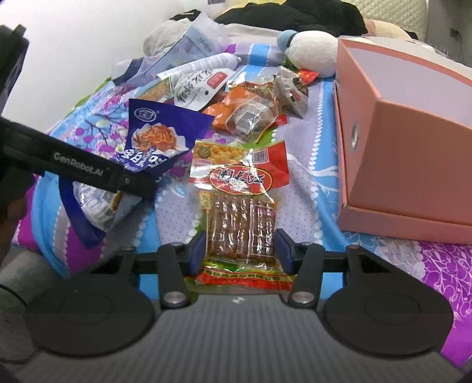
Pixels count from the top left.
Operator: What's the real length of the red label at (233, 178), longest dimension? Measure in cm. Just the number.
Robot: 5.0
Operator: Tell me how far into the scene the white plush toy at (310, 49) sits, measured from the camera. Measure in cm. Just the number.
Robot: 40.2
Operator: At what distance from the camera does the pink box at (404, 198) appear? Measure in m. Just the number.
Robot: 0.129
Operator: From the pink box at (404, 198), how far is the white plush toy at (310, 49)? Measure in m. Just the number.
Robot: 0.412
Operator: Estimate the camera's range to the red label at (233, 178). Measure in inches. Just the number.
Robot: 6.9
